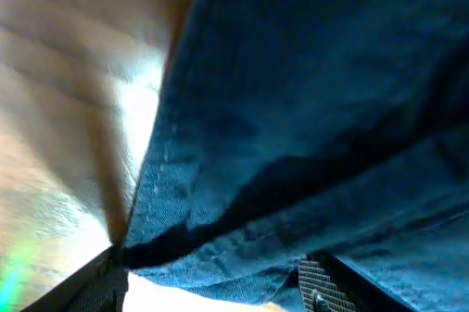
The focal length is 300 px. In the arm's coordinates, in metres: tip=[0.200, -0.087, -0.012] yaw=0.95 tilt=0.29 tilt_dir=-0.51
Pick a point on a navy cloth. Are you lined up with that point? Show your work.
Navy cloth: pixel (327, 149)
Spot straight below the gripper: (210, 260)
Error right in the image: about 0.027 m
Error up in the image: about 0.044 m
Image right, in the arm's axes = (cos(yaw), sin(yaw)) = (cos(0.95), sin(0.95)) = (0.582, 0.813)
Image up, in the arm's axes = (-sin(yaw), cos(yaw)) = (-0.813, 0.582)
Move = error right * image right + error up * image up = 0.027 * (0.582, 0.813) + 0.044 * (-0.813, 0.582) = (-0.020, 0.048) m
Target = tip + move = (0.200, -0.087) + (-0.020, 0.048) = (0.180, -0.039) m
Distance to move = sqrt((-0.020)^2 + 0.048^2) = 0.052 m
Lined up (within 0.02 m)? 0.052 >= 0.02, so no
